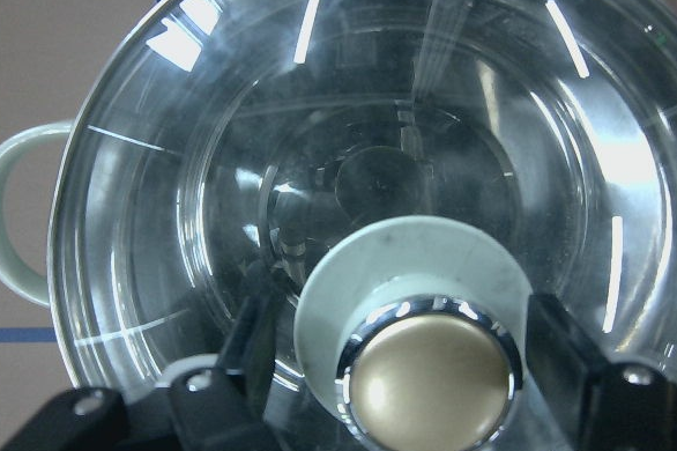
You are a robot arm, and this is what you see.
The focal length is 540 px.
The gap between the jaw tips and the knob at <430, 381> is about 3.7 cm.
